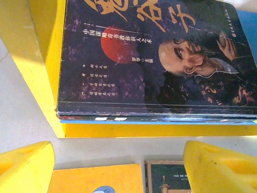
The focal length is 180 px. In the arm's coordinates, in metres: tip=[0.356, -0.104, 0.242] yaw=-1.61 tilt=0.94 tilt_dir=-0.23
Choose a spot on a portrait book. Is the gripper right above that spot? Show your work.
Portrait book: at (152, 52)
Going straight down, the gripper lands at: (86, 165)
Gap right in the picture ~ 0.043 m
Gap up in the picture ~ 0.094 m
Picture right, in the arm's axes = (cos(yaw), sin(yaw)) = (cos(-1.61), sin(-1.61)) = (-0.039, -0.999)
Picture up, in the arm's axes = (-sin(yaw), cos(yaw)) = (0.999, -0.039)
Move = gap right * picture right + gap up * picture up = 0.043 * (-0.039, -0.999) + 0.094 * (0.999, -0.039) = (0.092, -0.047) m
Goal = tip + move = (0.356, -0.104) + (0.092, -0.047) = (0.448, -0.151) m
Length of the move = sqrt(0.092**2 + (-0.047)**2) = 0.103 m
Lined up (within 0.02 m)? 0.103 >= 0.02, so no
